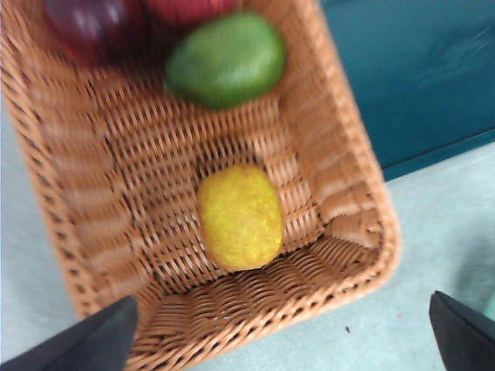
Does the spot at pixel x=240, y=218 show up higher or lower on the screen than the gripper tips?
higher
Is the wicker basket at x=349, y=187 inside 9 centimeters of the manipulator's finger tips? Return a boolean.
false
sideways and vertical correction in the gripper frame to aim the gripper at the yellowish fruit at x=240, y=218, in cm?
left: 2.9 centimeters and down: 2.0 centimeters
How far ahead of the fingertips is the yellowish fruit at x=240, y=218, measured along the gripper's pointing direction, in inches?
~4.9 inches
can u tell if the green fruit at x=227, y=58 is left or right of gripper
left
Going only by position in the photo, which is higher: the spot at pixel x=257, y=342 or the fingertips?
the fingertips
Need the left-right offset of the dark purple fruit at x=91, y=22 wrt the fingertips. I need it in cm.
left: 11.7 centimeters
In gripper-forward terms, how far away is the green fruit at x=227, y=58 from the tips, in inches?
~6.5 inches
